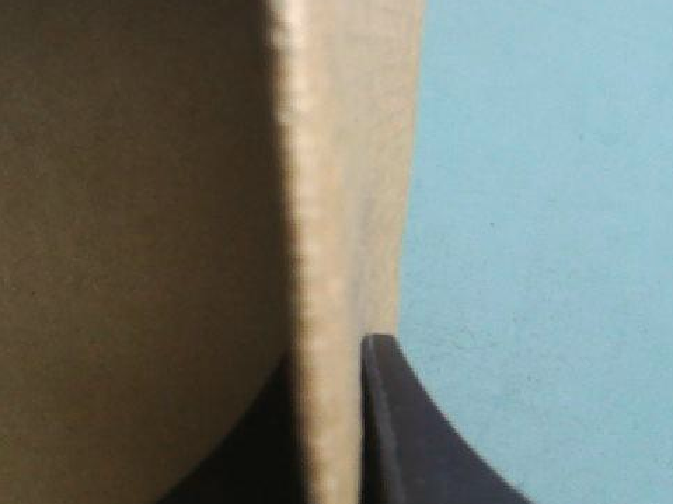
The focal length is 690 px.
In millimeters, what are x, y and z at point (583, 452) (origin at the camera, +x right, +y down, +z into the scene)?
(132, 107, 383)

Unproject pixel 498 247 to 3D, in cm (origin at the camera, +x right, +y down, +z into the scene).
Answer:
(9.4, -0.3, 40.5)

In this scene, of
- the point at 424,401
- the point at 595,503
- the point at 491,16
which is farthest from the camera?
the point at 491,16

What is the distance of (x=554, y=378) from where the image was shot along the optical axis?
390 millimetres

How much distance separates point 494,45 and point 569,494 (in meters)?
0.268

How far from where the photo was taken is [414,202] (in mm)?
403

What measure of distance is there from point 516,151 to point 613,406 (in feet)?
0.509

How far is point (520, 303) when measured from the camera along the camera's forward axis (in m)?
0.398

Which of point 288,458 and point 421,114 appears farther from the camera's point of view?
point 421,114

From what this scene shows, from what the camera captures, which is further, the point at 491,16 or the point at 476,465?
the point at 491,16

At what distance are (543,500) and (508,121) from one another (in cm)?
21.7

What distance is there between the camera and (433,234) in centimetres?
40.1

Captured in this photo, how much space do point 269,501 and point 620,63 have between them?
45.0 cm

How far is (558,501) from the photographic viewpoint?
374 millimetres

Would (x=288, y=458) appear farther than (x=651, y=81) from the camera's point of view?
No

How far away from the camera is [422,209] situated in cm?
40.3

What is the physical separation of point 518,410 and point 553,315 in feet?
0.190

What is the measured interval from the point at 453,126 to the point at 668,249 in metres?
0.148

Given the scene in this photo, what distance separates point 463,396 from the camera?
0.380 metres

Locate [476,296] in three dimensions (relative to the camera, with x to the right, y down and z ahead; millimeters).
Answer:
(79, 25, 395)

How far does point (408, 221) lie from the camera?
1.314ft

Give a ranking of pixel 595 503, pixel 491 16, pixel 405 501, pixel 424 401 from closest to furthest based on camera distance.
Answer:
pixel 405 501 < pixel 424 401 < pixel 595 503 < pixel 491 16

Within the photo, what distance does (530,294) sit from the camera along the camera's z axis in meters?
0.401
